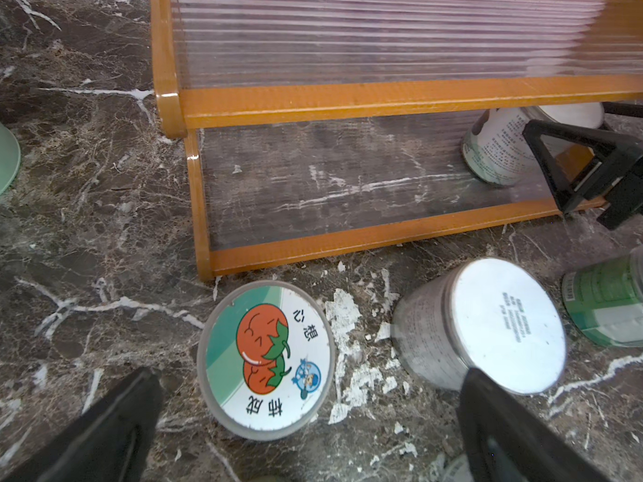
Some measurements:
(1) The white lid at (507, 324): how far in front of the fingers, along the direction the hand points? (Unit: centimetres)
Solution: 9.1 cm
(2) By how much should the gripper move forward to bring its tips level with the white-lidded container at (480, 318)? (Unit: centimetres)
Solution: 9.1 cm
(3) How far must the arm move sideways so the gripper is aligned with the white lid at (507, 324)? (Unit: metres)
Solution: right 0.135 m
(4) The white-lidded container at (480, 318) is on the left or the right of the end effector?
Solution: right
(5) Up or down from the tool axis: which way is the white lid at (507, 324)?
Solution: down
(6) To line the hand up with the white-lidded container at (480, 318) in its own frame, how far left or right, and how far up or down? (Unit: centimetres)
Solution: right 11.5 cm, down 6.8 cm
